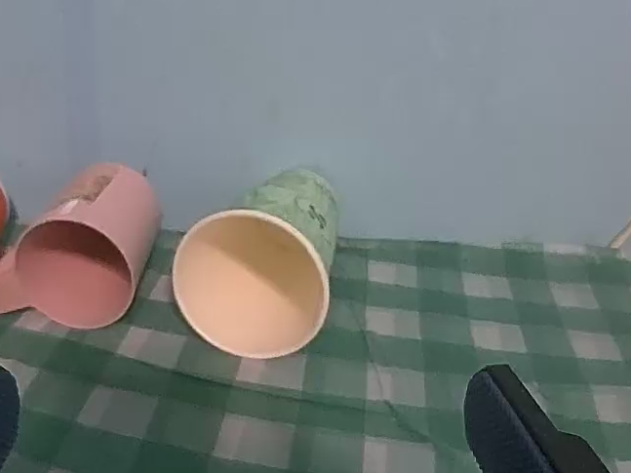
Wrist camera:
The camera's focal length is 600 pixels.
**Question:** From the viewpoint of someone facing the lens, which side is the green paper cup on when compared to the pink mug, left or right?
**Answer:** left

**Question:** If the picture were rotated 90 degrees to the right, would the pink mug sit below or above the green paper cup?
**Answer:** above

